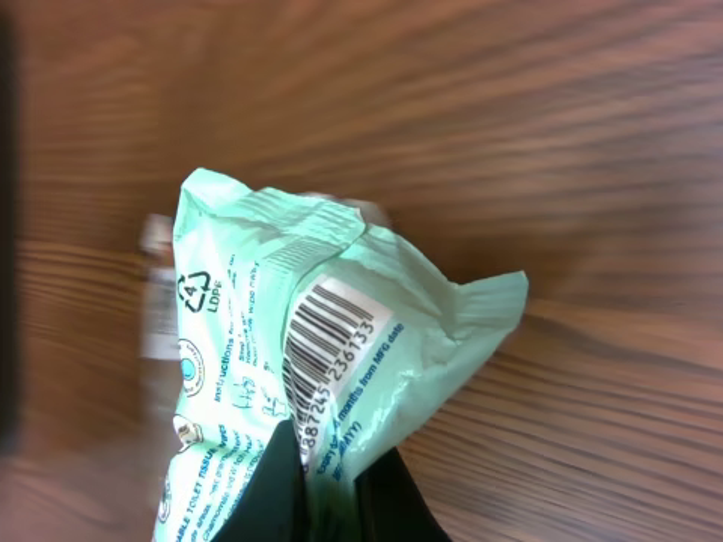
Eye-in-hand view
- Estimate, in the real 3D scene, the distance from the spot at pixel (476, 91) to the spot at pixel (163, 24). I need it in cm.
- 17.5 cm
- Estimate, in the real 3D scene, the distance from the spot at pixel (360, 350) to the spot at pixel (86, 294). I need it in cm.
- 27.9 cm
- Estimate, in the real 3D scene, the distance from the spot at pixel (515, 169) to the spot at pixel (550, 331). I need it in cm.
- 5.6 cm
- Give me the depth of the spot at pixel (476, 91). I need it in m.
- 0.172 m
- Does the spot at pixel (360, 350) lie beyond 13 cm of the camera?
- no
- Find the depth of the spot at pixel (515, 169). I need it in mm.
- 167 mm
